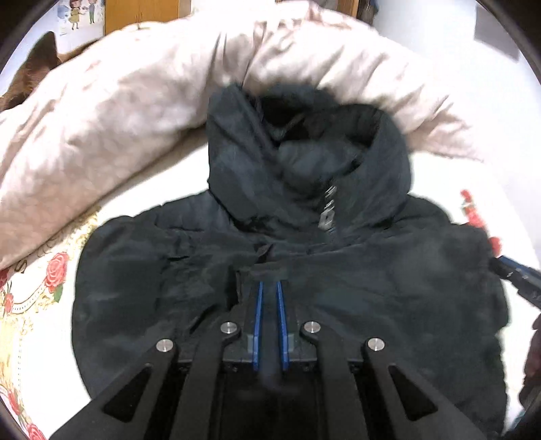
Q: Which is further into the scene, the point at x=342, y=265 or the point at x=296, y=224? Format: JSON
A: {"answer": "point at x=296, y=224"}
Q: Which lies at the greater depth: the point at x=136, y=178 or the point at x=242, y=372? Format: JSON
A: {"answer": "point at x=136, y=178"}
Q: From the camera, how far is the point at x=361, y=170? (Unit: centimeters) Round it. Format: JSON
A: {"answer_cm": 22}
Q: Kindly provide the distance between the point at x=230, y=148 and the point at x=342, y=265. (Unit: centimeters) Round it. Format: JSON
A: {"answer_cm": 17}
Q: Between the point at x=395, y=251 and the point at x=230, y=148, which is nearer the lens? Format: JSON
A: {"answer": "point at x=395, y=251"}
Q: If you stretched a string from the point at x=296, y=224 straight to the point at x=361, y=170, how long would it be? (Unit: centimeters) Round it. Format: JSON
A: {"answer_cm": 11}
